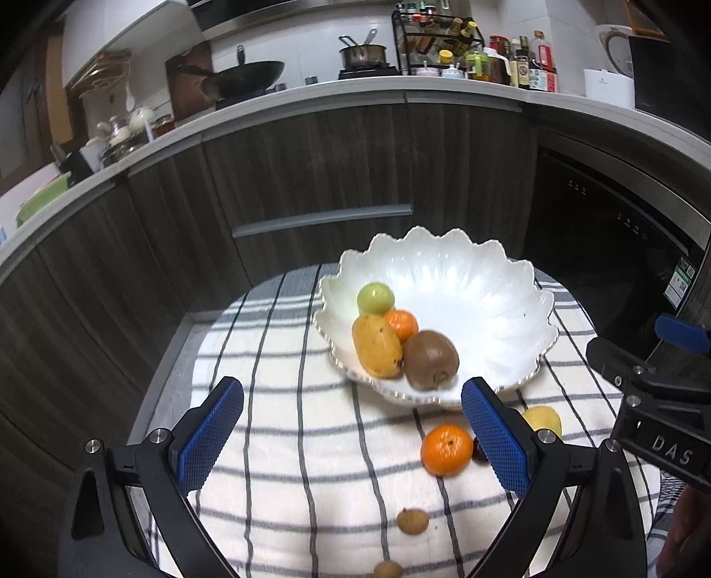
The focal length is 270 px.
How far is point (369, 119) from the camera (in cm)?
61.2
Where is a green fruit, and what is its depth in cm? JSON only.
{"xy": [376, 299], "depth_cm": 33.1}
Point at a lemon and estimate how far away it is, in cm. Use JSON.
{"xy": [541, 416], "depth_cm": 18.1}
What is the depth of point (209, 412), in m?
0.078
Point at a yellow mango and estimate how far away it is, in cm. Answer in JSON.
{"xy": [378, 348], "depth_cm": 26.8}
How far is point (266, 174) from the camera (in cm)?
71.2
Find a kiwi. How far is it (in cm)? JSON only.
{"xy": [430, 356], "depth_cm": 25.1}
